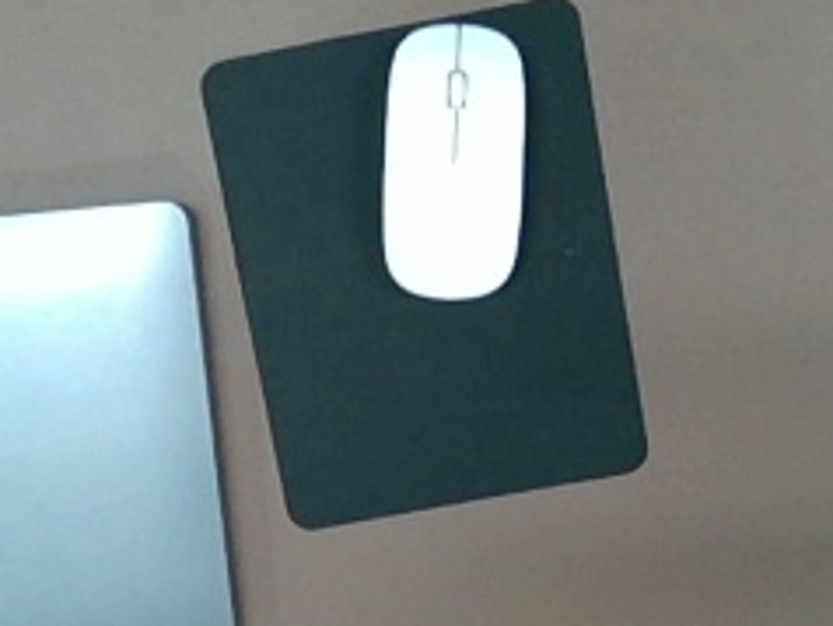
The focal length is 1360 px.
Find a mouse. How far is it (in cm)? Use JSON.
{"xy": [453, 176], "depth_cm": 56.5}
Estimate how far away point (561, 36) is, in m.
0.578
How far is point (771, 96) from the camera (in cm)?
58.3
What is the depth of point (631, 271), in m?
0.597
